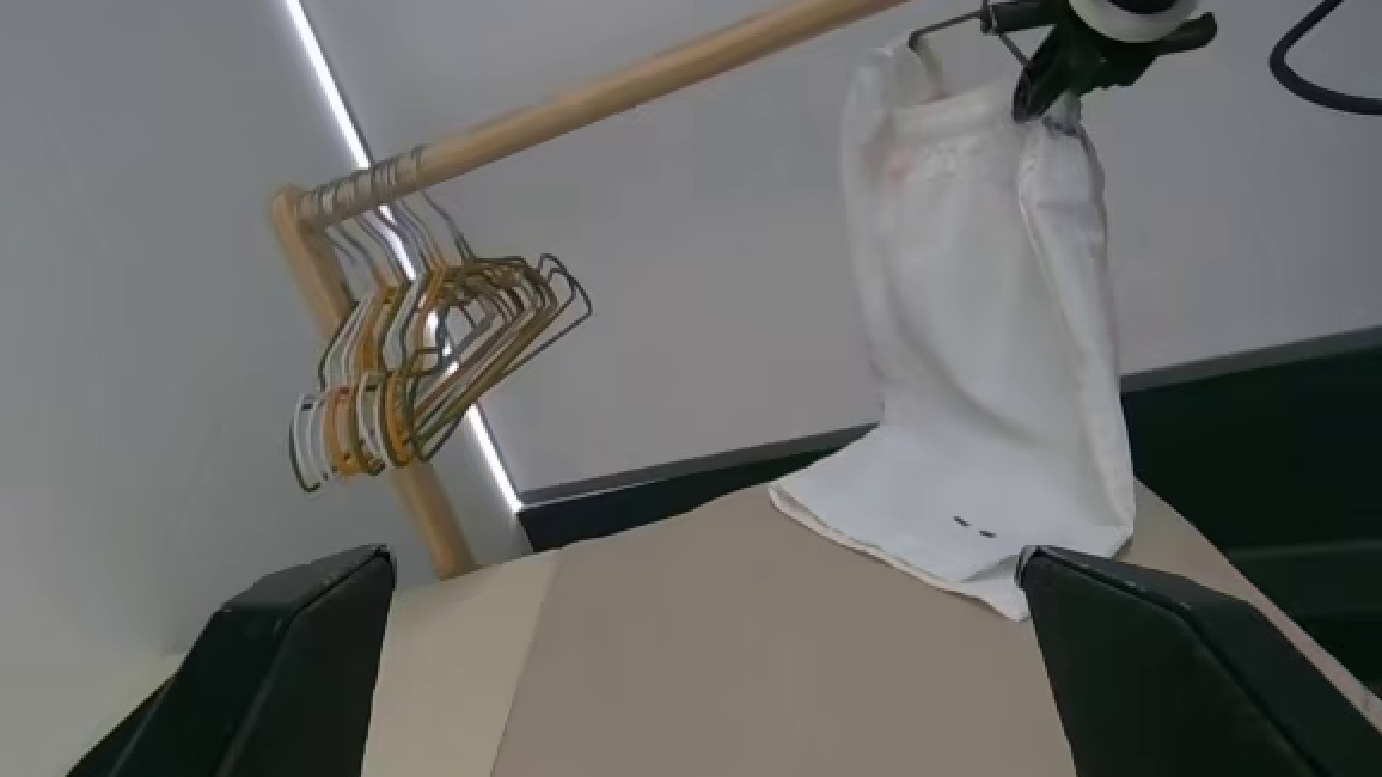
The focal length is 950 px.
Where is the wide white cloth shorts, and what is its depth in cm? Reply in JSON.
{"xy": [988, 359], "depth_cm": 61.2}
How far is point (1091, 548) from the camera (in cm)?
49.5
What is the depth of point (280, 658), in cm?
7.3
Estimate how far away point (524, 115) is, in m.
0.695
